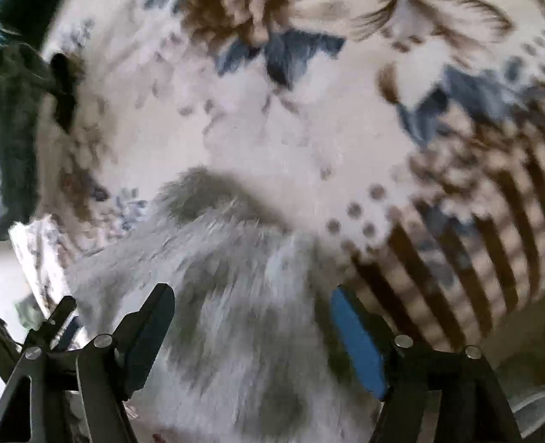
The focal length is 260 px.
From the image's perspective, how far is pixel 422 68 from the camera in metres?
0.183

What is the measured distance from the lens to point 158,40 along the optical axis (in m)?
0.275

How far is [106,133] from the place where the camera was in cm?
35.2

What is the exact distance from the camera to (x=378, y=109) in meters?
0.209

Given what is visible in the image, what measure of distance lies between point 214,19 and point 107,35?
246mm

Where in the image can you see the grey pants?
[236,312]

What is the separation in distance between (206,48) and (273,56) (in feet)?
0.296

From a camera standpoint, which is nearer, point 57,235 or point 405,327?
point 405,327

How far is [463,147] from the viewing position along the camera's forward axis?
7.33 inches

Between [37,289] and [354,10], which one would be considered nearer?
[354,10]

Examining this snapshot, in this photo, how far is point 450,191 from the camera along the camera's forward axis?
20.1cm

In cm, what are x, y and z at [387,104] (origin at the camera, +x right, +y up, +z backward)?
(10.7, 10.6, -20.5)

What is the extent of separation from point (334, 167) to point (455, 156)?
0.121 m

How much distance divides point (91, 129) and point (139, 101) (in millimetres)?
146

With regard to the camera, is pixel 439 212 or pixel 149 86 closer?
pixel 439 212

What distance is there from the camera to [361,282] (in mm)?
254

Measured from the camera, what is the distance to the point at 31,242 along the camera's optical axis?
0.601m

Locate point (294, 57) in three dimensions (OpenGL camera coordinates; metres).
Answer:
(0.025, 0.165, -0.226)
